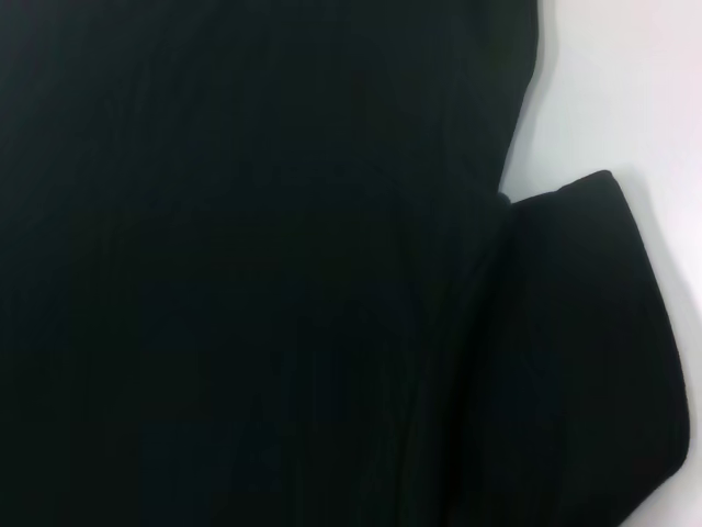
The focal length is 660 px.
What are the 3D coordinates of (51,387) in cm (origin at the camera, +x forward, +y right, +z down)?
(34.2, -15.6, 6.2)

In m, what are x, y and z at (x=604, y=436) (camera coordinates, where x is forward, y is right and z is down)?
(0.212, 0.078, 0.054)

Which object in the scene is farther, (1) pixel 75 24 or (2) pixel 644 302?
(1) pixel 75 24

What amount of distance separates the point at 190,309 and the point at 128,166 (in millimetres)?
125

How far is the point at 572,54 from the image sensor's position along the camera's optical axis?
27.9 cm

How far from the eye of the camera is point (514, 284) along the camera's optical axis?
0.247 meters

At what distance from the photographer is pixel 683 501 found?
19.8 centimetres

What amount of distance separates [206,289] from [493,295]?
0.467 ft

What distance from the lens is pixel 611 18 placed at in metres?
0.278

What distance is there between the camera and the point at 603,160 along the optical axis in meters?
0.250

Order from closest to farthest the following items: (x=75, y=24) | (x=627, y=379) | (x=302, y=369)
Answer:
1. (x=627, y=379)
2. (x=302, y=369)
3. (x=75, y=24)

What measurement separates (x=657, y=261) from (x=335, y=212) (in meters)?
0.136

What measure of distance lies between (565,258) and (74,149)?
333 millimetres

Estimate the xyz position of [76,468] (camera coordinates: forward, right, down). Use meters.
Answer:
(0.310, -0.130, 0.094)

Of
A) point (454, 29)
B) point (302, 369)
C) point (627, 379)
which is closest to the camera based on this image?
point (627, 379)

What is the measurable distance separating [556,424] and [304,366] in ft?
0.337

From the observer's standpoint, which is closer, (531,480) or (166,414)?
(531,480)

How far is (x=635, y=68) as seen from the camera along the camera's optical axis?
261mm

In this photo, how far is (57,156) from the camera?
0.443 m

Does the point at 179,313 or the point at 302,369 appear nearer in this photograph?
the point at 302,369

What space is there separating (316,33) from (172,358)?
0.191 m

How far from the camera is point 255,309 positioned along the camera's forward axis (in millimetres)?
300

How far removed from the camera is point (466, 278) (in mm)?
254
